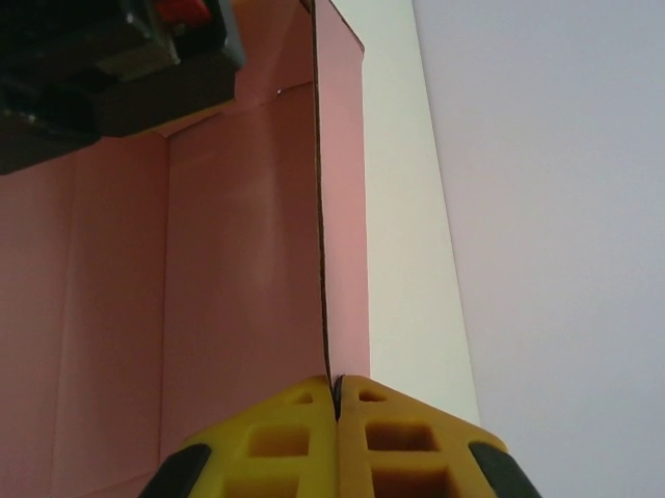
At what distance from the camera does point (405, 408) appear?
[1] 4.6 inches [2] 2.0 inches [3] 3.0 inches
[3] 3.0 inches
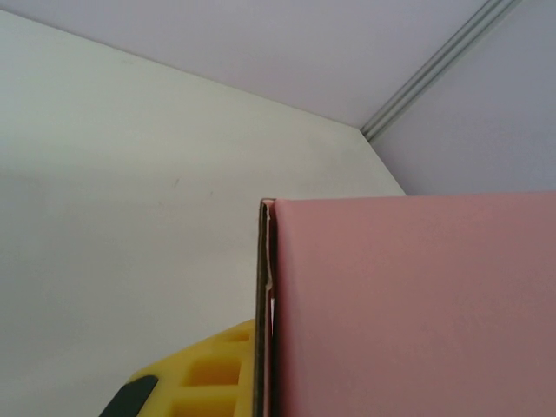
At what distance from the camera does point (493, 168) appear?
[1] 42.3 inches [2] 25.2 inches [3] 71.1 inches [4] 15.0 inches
[2] 25.2 inches
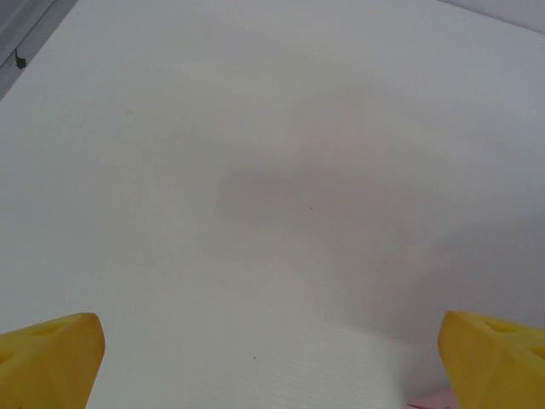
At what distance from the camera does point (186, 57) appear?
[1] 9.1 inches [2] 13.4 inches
[2] 13.4 inches
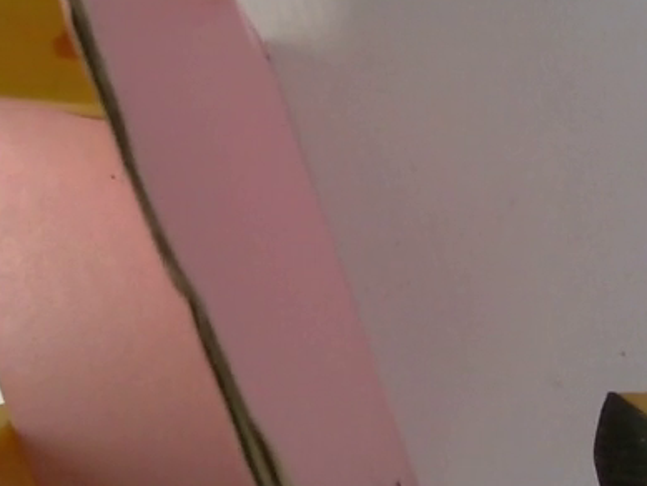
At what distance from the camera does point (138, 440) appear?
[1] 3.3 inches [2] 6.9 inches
[1] 3.3 inches
